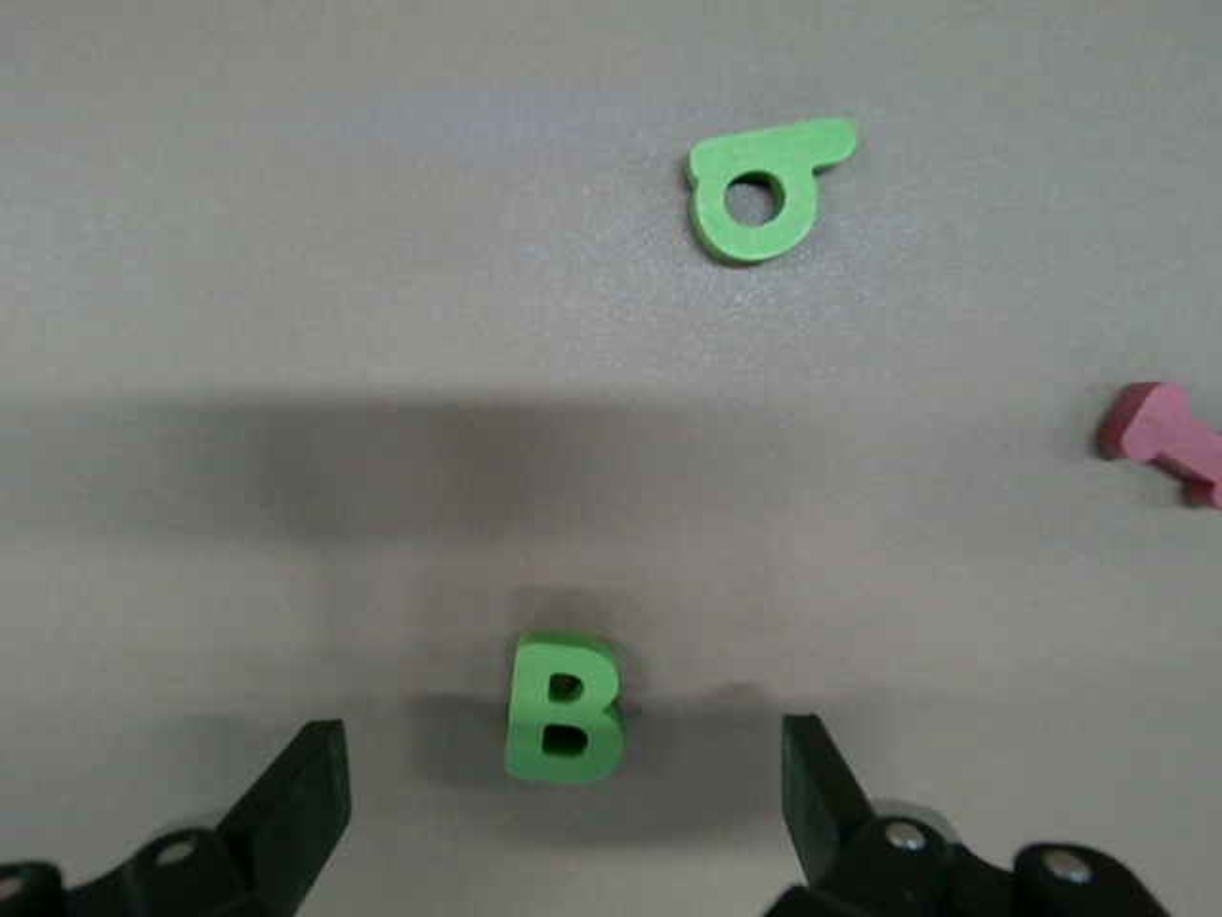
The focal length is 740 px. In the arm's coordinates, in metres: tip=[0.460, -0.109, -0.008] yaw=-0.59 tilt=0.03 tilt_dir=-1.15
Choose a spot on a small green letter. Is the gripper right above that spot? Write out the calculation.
Small green letter: at (566, 734)
Where the gripper would land: (566, 730)
Offset right in the picture ≈ 0.001 m
Offset up in the picture ≈ 0.001 m
Picture right, in the arm's axes = (cos(yaw), sin(yaw)) = (cos(-0.59), sin(-0.59)) = (0.831, -0.556)
Picture up, in the arm's axes = (-sin(yaw), cos(yaw)) = (0.556, 0.831)
Move = offset right × picture right + offset up × picture up = 0.001 × (0.831, -0.556) + 0.001 × (0.556, 0.831) = (0.001, 0.000) m
Target = tip + move = (0.460, -0.109) + (0.001, 0.000) = (0.461, -0.109) m
Length of the move = √(0.001² + 0.000²) = 0.001 m
Lined up (within 0.02 m)? 0.001 < 0.02, so yes
